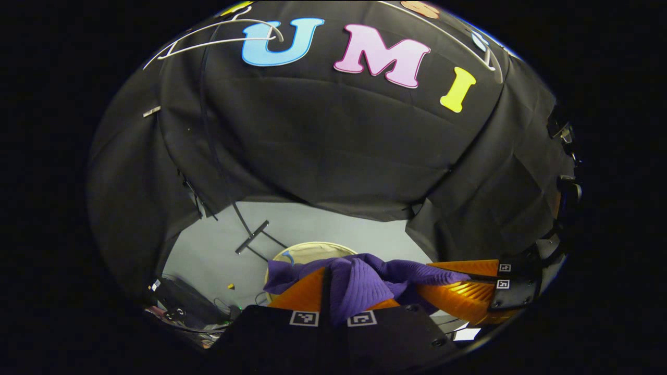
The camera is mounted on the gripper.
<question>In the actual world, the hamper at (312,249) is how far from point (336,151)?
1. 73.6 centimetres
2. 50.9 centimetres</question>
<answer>2. 50.9 centimetres</answer>
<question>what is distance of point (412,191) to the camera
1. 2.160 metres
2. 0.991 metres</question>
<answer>2. 0.991 metres</answer>
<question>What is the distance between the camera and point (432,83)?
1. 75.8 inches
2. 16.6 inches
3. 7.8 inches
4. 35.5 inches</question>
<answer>2. 16.6 inches</answer>
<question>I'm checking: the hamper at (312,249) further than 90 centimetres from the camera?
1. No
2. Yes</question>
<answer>1. No</answer>
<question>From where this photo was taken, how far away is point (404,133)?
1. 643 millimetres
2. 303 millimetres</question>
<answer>1. 643 millimetres</answer>
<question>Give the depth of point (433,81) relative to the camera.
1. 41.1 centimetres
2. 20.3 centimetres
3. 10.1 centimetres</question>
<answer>1. 41.1 centimetres</answer>
